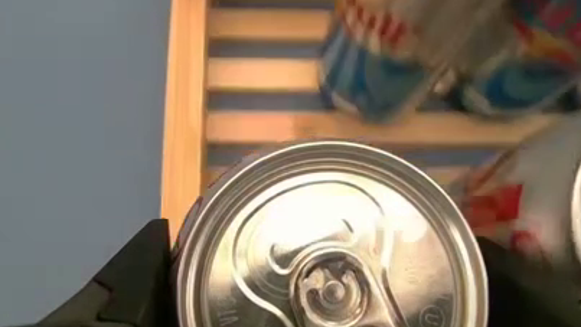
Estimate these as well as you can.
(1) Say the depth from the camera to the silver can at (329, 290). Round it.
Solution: About 3 in from the camera.
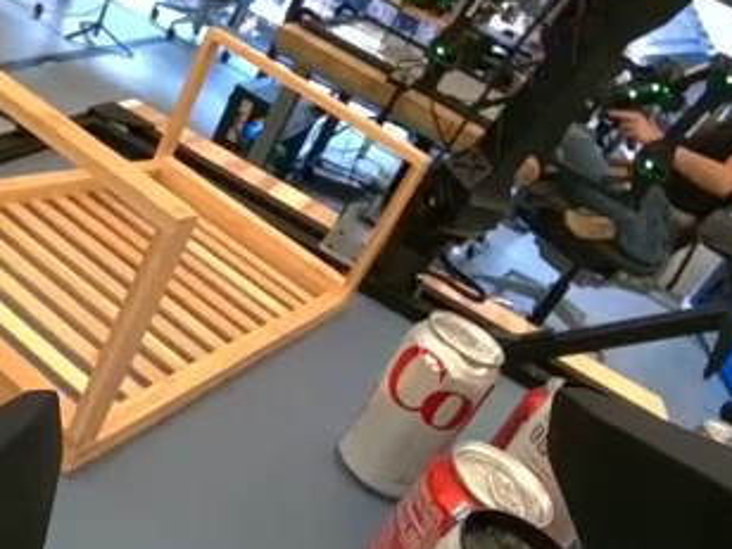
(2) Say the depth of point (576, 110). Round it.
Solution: About 29 in from the camera.
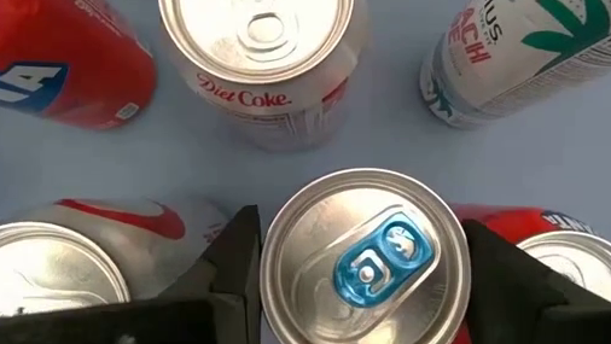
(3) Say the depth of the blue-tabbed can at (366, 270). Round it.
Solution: About 4 in from the camera.
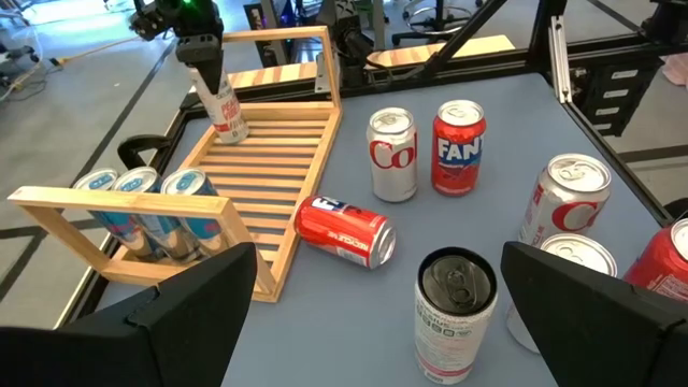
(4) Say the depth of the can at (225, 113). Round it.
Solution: About 24 in from the camera.
